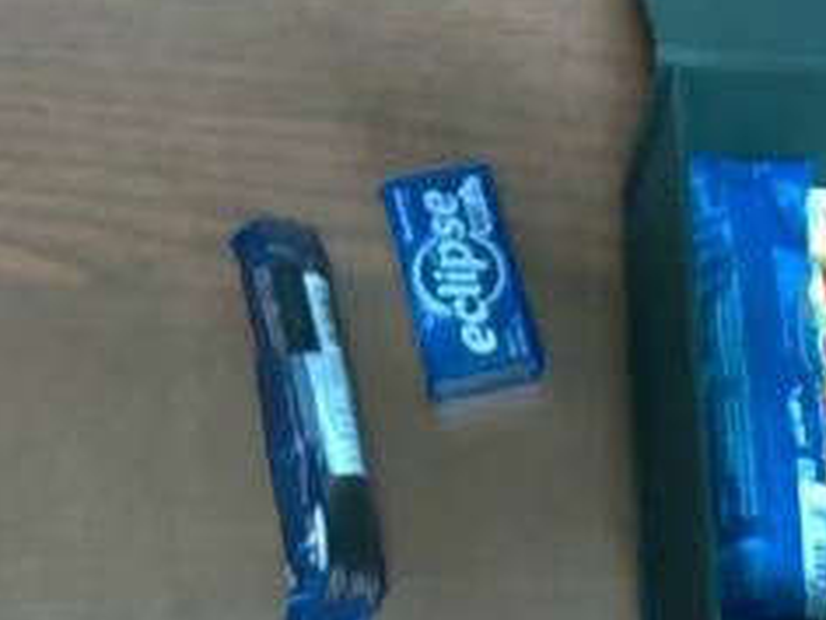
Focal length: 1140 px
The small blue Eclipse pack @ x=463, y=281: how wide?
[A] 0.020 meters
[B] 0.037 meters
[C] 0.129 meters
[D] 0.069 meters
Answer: [B]
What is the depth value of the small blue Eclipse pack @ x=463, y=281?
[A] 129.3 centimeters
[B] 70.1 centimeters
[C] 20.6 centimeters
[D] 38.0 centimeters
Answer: [D]
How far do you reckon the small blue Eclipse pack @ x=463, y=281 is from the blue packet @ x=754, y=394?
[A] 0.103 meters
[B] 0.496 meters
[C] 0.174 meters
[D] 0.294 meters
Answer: [A]
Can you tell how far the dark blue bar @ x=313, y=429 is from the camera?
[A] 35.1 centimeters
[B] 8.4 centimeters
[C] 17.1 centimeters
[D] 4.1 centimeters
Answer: [A]
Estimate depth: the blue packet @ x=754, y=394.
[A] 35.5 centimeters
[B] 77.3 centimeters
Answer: [A]
